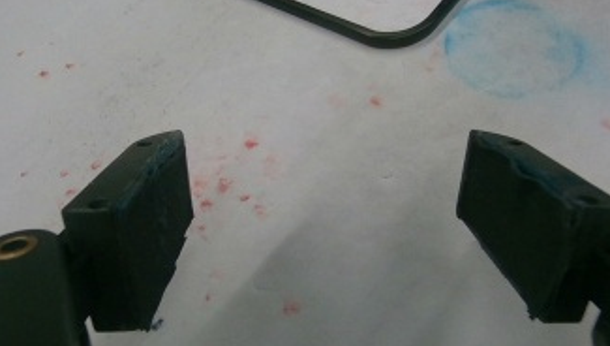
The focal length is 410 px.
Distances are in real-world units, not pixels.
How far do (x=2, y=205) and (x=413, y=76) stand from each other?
6.14 inches

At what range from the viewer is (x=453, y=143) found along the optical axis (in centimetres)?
12.9

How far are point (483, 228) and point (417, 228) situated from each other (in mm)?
24

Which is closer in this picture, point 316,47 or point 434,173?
point 434,173

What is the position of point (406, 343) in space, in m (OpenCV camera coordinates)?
(0.026, 0.043, 0.102)

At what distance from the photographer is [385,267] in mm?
113

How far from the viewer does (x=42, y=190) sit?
0.15m

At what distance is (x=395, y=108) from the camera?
0.14m

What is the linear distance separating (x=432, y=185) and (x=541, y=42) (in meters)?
0.07

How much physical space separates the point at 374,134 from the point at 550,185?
0.218ft

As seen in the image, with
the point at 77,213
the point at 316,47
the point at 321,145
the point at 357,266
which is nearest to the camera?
the point at 77,213

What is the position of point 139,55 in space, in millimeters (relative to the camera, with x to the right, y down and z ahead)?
(-71, -51, 176)

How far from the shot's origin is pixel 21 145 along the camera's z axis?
16.1 centimetres

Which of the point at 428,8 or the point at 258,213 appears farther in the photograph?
the point at 428,8

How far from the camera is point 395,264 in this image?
0.372ft

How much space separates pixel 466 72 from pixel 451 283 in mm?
75

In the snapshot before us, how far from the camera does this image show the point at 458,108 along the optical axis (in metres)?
0.14

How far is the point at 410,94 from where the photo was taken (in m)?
0.14

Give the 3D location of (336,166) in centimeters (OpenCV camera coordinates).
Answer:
(1.0, -0.2, 13.2)

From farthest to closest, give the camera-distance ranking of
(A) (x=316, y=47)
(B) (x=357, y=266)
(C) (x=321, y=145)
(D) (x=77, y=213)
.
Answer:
(A) (x=316, y=47) > (C) (x=321, y=145) > (B) (x=357, y=266) > (D) (x=77, y=213)

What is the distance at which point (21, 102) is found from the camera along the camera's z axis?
175 millimetres
